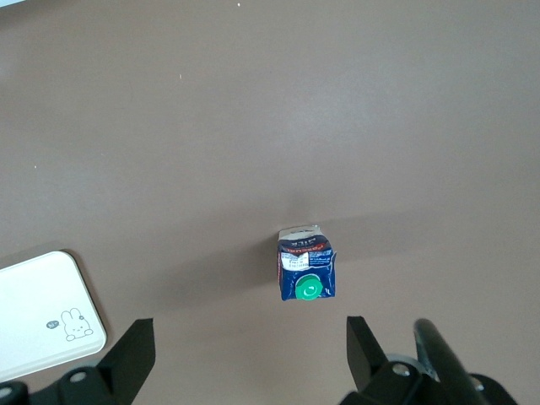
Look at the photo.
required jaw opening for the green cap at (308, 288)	0.03 metres
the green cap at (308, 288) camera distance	0.41 metres
